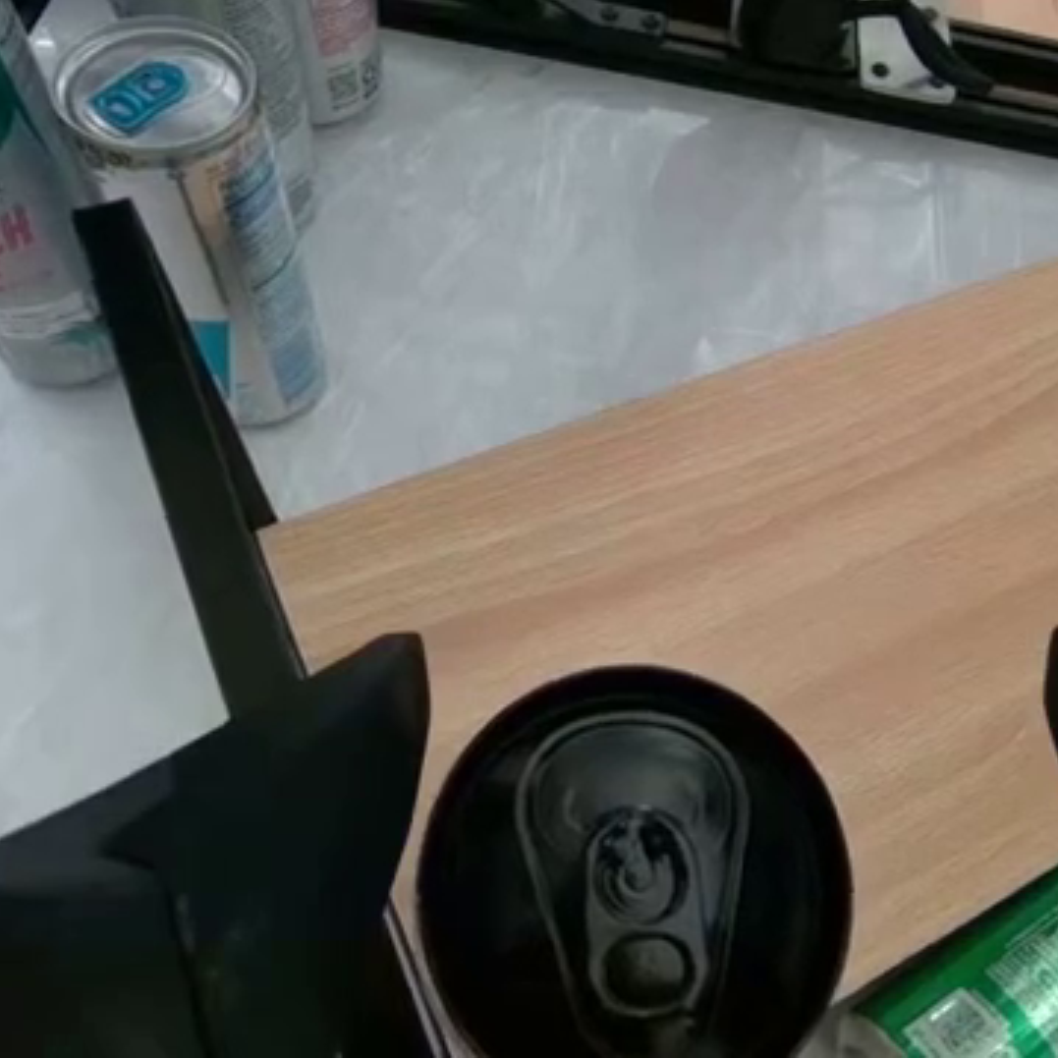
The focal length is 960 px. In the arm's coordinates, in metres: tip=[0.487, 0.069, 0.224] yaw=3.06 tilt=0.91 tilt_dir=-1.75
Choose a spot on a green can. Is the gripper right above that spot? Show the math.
Green can: pixel (1038, 988)
Going straight down, the gripper lands at: (711, 735)
Error right in the picture ≈ 0.121 m
Error up in the picture ≈ -0.013 m
Picture right, in the arm's axes = (cos(yaw), sin(yaw)) = (cos(3.06), sin(3.06)) = (-0.997, 0.082)
Picture up, in the arm's axes = (-sin(yaw), cos(yaw)) = (-0.082, -0.997)
Move = error right × picture right + error up × picture up = 0.121 × (-0.997, 0.082) + (-0.013) × (-0.082, -0.997) = (-0.120, 0.023) m
New position = tip + move = (0.487, 0.069) + (-0.120, 0.023) = (0.367, 0.092) m
Distance to move = √((-0.120)² + 0.023²) = 0.122 m
Lined up (within 0.02 m)? 0.122 ≥ 0.02, so no
